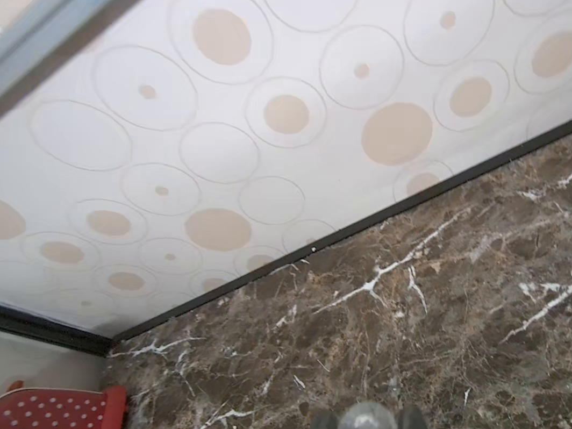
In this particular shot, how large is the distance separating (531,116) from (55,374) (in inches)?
38.70

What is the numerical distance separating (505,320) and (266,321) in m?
0.373

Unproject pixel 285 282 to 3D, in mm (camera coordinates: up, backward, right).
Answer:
(-108, -629, 5)

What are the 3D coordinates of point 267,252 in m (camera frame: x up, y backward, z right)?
(-0.066, -0.697, -0.026)

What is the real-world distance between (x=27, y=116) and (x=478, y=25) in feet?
1.738

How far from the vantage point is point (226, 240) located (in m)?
0.672

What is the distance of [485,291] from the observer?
406 mm

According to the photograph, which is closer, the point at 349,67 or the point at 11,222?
the point at 349,67

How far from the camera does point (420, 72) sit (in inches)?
17.02

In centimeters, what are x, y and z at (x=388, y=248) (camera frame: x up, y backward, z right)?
(-4.8, -53.0, 15.9)

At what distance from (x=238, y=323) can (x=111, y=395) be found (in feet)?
0.812

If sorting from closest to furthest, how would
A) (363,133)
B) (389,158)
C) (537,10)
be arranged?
(537,10), (363,133), (389,158)

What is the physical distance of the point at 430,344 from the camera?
16.50 inches

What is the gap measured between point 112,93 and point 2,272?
0.425 meters

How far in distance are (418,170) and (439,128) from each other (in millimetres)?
78

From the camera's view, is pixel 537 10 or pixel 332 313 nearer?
pixel 537 10

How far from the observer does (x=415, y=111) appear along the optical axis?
472mm

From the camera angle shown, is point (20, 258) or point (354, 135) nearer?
point (354, 135)

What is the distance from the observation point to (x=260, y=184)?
1.890ft

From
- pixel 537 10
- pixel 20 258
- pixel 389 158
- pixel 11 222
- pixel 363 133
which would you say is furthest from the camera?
pixel 20 258

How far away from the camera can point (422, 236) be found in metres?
0.501

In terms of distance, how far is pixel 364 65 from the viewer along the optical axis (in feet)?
1.409

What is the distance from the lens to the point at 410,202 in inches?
22.18
